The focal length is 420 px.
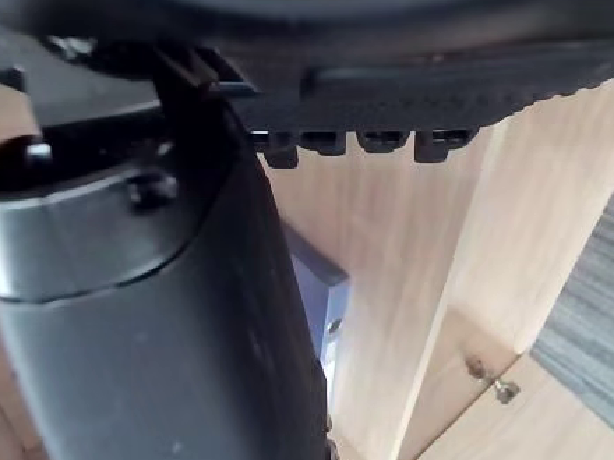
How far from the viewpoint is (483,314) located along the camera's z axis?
882mm

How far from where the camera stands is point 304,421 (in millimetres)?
71

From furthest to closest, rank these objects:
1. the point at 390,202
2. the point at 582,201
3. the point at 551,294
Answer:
the point at 551,294 → the point at 582,201 → the point at 390,202

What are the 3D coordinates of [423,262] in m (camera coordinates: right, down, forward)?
(0.124, 0.036, 0.448)

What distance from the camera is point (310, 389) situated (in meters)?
0.075

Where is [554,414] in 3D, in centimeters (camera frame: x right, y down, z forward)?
(47.0, 35.2, 78.2)

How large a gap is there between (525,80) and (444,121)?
0.026 metres

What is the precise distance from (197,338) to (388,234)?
43.7 cm

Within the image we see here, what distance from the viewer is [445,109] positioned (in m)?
0.077

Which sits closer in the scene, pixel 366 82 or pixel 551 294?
pixel 366 82

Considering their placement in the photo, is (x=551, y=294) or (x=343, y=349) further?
(x=551, y=294)

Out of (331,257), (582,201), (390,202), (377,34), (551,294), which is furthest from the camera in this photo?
(551,294)

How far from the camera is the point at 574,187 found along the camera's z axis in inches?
27.25

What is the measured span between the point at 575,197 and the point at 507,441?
436 millimetres

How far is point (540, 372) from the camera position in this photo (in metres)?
0.852

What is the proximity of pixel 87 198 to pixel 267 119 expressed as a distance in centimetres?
4.6

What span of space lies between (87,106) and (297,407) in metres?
0.053

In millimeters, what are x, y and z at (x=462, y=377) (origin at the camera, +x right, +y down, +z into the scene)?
(303, 289, 810)

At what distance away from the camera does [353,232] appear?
20.50 inches

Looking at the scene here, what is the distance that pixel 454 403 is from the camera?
759mm

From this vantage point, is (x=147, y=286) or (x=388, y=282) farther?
(x=388, y=282)

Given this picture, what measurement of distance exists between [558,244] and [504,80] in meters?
0.799

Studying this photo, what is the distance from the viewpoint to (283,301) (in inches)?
2.66
